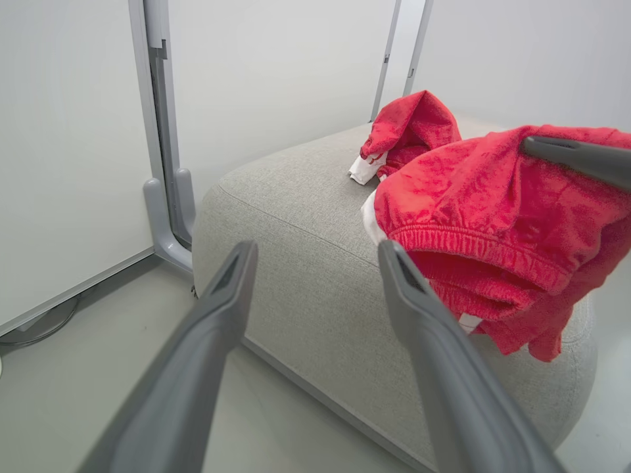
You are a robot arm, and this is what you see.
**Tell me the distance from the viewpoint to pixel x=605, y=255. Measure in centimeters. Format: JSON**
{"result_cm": 16.5}

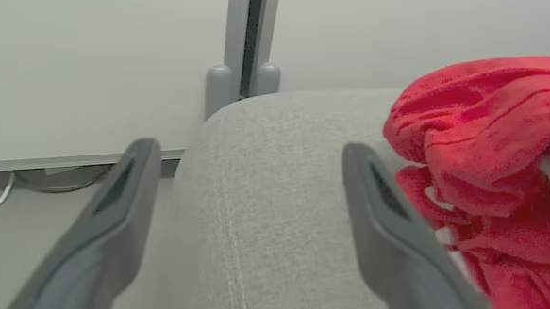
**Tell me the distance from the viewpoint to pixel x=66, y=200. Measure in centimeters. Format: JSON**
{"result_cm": 76.3}

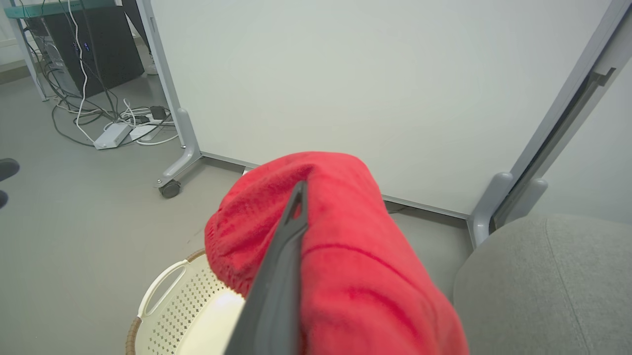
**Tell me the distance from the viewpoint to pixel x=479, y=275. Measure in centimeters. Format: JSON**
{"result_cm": 38.8}

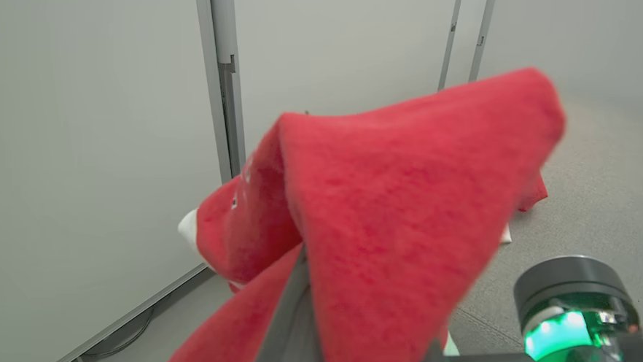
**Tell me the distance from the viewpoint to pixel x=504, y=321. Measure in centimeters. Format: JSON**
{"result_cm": 36.4}

